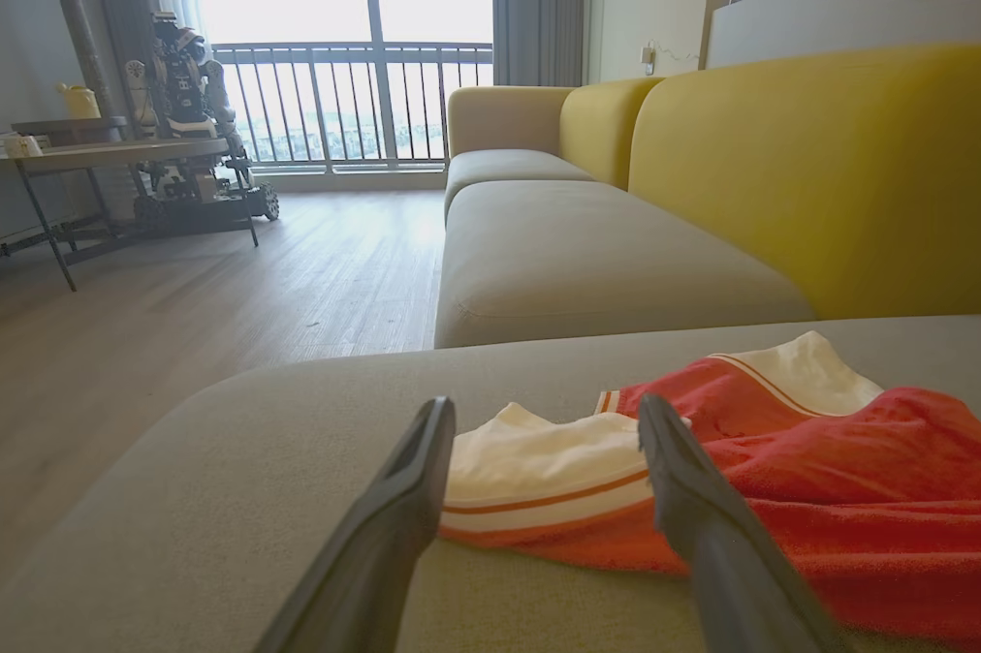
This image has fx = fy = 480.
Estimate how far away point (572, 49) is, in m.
3.510
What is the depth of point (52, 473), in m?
0.897
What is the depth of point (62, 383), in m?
1.182
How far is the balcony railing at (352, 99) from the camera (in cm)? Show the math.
True size ≈ 90.2 cm
Edge pixels: (352, 43), (354, 169)
Apparent size = √((354 − 352)² + (169 − 43)²) = 126 px
Distance = focal length × true size / apparent size = 480 × 90.2 / 126 = 343.6 cm
